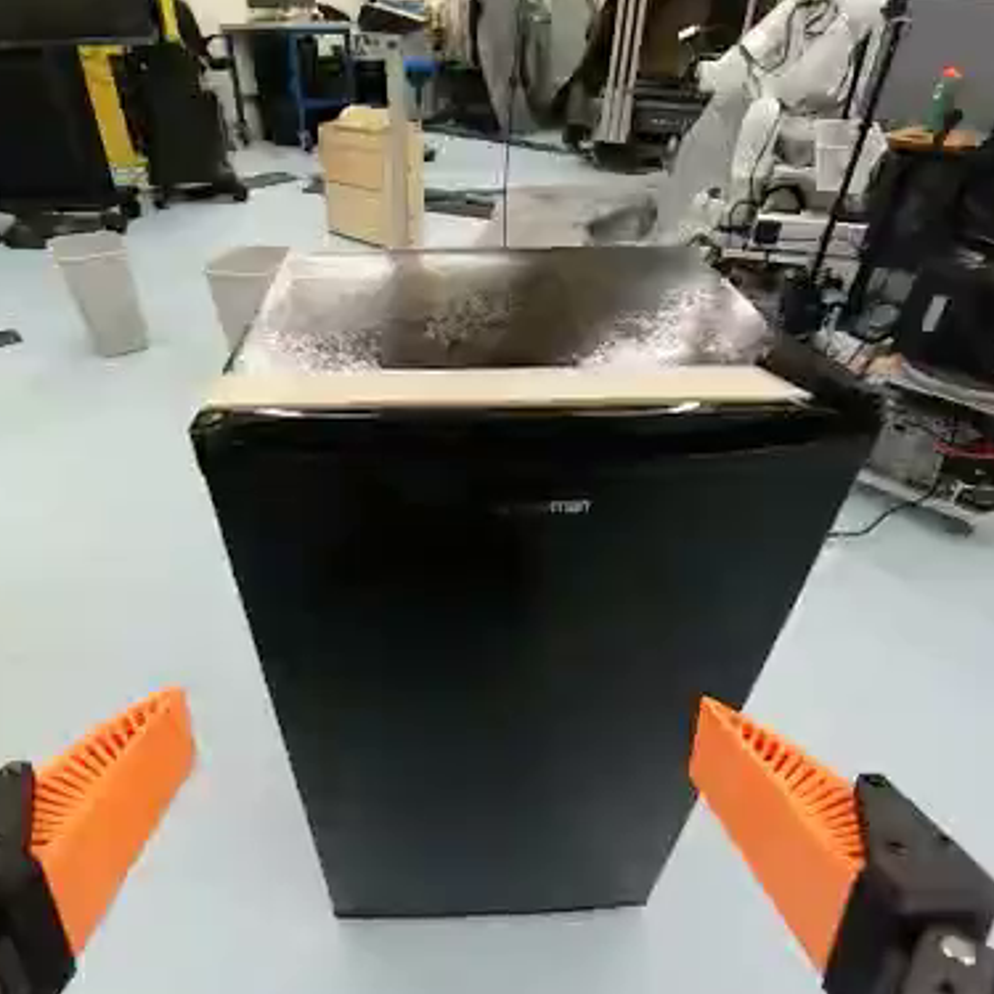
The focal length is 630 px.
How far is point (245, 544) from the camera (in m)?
0.477
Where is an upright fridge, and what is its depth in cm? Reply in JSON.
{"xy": [504, 663], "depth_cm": 57.0}
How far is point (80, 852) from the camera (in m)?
0.124
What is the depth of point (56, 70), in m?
3.344
